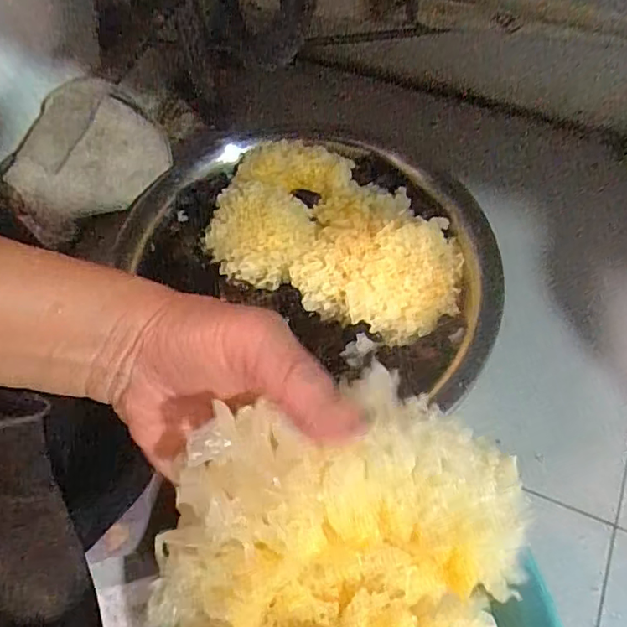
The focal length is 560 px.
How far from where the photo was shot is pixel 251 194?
2.095ft

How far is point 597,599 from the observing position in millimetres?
603

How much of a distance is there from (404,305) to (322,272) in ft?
0.33

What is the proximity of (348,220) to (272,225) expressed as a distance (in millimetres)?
87

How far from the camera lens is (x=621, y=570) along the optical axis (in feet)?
2.01

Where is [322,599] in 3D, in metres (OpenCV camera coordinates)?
(0.003, 0.107, 0.210)

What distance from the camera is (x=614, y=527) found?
2.067ft

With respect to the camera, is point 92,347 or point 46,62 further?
point 46,62

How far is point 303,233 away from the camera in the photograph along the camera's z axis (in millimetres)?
644

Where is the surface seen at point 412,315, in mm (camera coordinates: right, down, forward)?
(108, 2, 610)

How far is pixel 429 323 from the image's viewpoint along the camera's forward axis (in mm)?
616

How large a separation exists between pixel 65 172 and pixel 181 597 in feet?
1.70

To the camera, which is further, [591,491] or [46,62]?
[591,491]

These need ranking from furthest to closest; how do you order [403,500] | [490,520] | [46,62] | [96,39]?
[46,62]
[96,39]
[490,520]
[403,500]

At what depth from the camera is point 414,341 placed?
2.047 ft

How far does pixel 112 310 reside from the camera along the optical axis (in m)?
0.24

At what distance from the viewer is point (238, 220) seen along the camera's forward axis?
0.65 meters

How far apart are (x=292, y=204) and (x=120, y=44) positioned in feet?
0.82

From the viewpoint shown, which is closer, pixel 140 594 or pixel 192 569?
pixel 192 569

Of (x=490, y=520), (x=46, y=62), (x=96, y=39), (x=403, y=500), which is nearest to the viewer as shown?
(x=403, y=500)

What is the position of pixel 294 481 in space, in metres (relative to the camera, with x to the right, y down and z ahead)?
(-0.007, 0.061, 0.204)

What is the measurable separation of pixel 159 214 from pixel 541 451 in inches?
21.08

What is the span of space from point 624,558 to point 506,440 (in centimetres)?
17.4
